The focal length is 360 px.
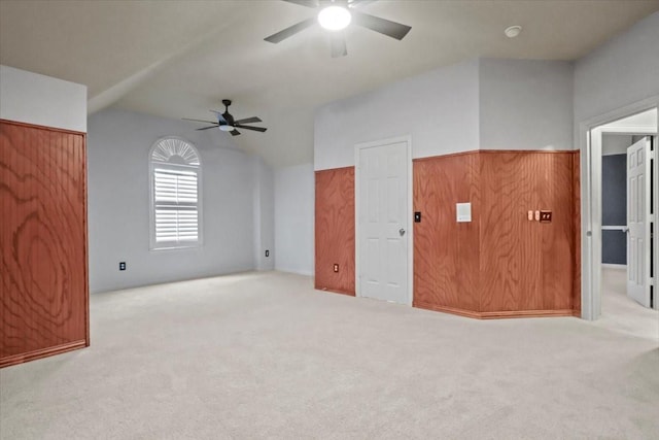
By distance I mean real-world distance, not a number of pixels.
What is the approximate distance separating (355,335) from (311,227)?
3.82 meters

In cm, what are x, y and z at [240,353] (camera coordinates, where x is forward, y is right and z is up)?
(291, -71, -107)

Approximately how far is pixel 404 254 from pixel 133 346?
10.0ft

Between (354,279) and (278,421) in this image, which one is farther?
(354,279)

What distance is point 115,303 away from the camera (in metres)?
4.71

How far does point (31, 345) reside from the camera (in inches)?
111

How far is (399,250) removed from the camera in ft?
15.1

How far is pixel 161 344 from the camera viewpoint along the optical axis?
10.3 feet

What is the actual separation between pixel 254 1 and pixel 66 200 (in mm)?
2222

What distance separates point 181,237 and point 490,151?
5.11 m

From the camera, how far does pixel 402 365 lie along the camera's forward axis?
2.66 meters

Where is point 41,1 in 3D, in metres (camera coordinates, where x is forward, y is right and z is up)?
(2.10, -1.66, 1.26)

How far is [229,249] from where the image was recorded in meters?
7.14

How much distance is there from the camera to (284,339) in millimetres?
3246

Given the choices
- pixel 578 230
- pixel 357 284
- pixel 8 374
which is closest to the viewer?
pixel 8 374

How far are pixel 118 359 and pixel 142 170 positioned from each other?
3861mm

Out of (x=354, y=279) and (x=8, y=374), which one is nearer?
(x=8, y=374)

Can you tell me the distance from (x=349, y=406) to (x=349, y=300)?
2.73 m

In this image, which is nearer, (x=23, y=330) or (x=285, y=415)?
(x=285, y=415)

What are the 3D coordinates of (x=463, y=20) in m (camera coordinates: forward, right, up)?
(3.09, 1.14, 1.70)

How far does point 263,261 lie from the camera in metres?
7.54

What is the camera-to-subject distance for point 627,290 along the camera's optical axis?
4965 millimetres

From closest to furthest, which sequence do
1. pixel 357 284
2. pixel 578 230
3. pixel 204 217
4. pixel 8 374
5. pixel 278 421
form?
pixel 278 421
pixel 8 374
pixel 578 230
pixel 357 284
pixel 204 217
